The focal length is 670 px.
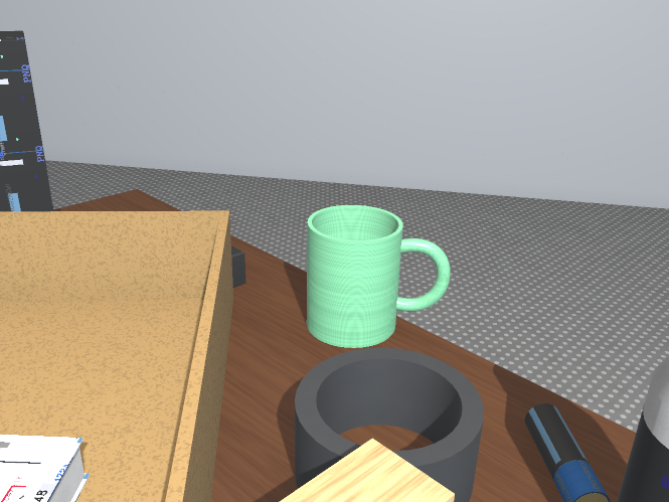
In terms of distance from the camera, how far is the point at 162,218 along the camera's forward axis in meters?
0.50

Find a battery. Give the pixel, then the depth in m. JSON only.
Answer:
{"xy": [566, 464], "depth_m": 0.346}

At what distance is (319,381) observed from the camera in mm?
360

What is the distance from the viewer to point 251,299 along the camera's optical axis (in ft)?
1.76

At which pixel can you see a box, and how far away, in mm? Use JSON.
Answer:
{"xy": [8, 120], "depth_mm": 505}

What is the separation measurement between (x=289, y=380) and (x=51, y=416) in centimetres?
14.3

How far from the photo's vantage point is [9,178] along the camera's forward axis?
52.1 centimetres

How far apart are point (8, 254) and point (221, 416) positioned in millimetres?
218

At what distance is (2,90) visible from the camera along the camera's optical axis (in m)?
0.49

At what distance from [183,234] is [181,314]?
60 millimetres

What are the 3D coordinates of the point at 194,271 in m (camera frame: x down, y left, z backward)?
(0.016, 0.107, -0.518)

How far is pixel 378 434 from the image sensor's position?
39.4 cm

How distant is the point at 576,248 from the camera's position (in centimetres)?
261.9

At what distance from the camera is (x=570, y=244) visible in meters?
2.65

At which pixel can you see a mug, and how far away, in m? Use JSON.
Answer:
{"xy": [361, 275], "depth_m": 0.452}

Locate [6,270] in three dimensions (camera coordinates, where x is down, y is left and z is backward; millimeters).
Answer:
(14, 243, -505)
